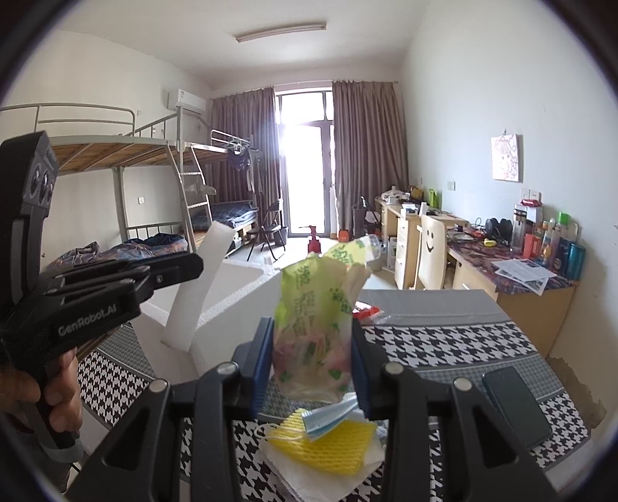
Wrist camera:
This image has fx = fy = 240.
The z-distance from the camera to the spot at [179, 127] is 166cm.
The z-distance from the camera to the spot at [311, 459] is 18cm.
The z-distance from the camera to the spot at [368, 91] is 302cm.
